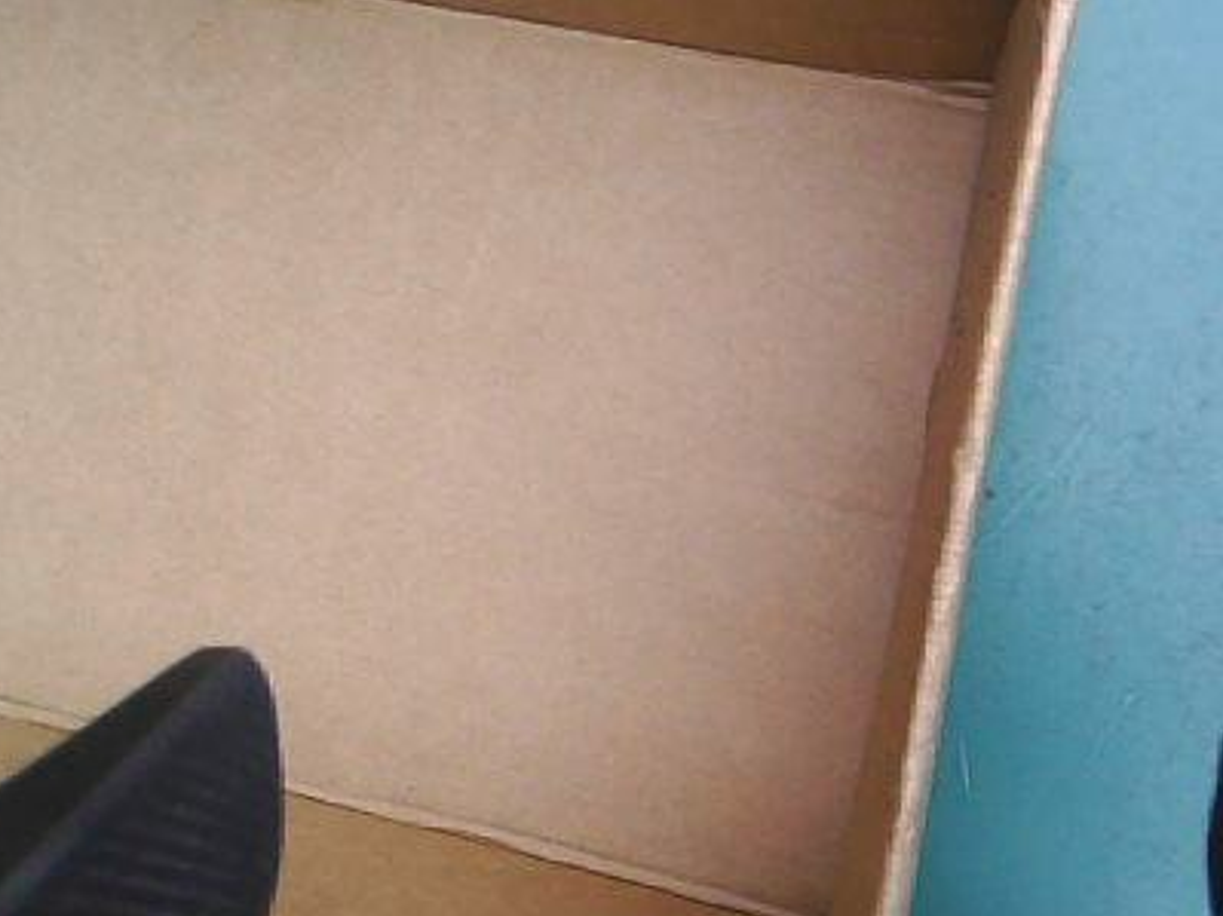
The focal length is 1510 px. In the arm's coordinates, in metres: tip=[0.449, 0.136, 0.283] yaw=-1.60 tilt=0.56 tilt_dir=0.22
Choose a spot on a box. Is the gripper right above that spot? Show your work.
Box: at (390, 219)
Spot straight below the gripper: (875, 692)
Error right in the image ≈ -0.108 m
Error up in the image ≈ 0.101 m
Image right, in the arm's axes = (cos(yaw), sin(yaw)) = (cos(-1.60), sin(-1.60)) = (-0.029, -1.000)
Image up, in the arm's axes = (-sin(yaw), cos(yaw)) = (1.000, -0.029)
Move = error right · image right + error up · image up = -0.108 · (-0.029, -1.000) + 0.101 · (1.000, -0.029) = (0.104, 0.105) m
New position = tip + move = (0.449, 0.136) + (0.104, 0.105) = (0.553, 0.241) m
Length of the move = √(0.104² + 0.105²) = 0.148 m
Lined up (within 0.02 m)? 0.148 ≥ 0.02, so no
